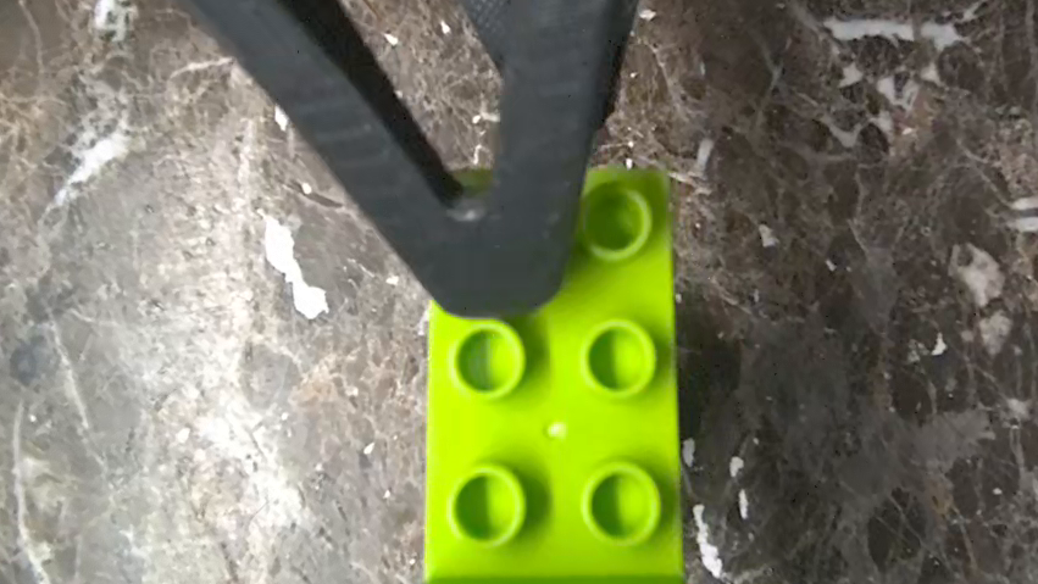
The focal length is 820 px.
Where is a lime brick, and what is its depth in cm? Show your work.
Position in the image: (556, 468)
Endpoints: (429, 376), (675, 376)
Apparent span = 675 - 429 = 246 px
Physical span ≈ 3.0 cm
Distance = focal length × physical span / apparent span = 820 × 3.0 / 246 = 10.0 cm
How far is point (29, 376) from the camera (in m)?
0.23
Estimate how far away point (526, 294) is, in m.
0.10
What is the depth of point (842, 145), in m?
0.24
